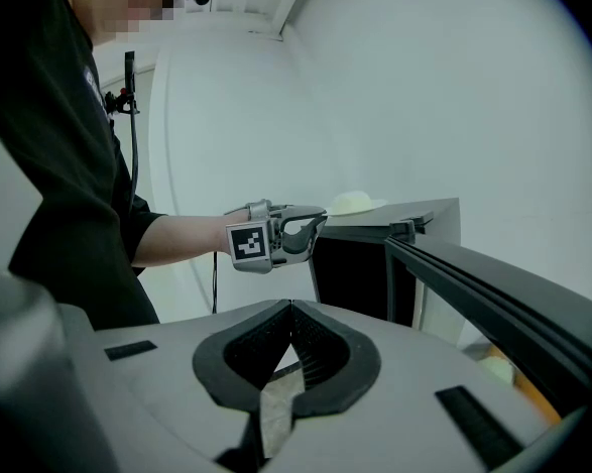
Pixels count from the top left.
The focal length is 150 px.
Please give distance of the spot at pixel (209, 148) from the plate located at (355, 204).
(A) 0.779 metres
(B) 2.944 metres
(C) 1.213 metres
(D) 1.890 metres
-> A
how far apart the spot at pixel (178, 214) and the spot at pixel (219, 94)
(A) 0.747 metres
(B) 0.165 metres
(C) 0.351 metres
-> A
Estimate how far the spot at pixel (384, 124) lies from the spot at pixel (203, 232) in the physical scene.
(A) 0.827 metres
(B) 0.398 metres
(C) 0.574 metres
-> A
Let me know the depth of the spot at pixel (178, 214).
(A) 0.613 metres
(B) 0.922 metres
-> A
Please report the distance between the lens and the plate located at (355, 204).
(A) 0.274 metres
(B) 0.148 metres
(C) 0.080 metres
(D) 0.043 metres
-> A
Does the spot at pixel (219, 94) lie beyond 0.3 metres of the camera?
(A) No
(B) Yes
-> B
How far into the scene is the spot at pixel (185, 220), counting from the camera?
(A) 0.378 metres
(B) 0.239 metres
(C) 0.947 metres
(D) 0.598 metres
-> B
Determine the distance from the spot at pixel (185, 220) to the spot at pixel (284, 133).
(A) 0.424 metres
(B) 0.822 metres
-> B
